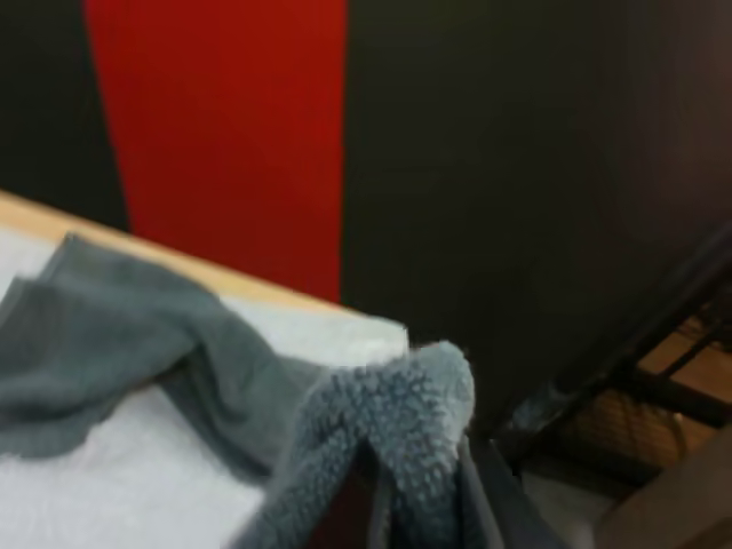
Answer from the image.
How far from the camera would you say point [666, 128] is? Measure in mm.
706

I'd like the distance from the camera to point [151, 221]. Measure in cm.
94.7

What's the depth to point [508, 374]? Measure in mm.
1034

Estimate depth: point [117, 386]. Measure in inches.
17.6

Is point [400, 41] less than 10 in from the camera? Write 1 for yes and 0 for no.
0

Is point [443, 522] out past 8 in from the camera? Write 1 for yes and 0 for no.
0

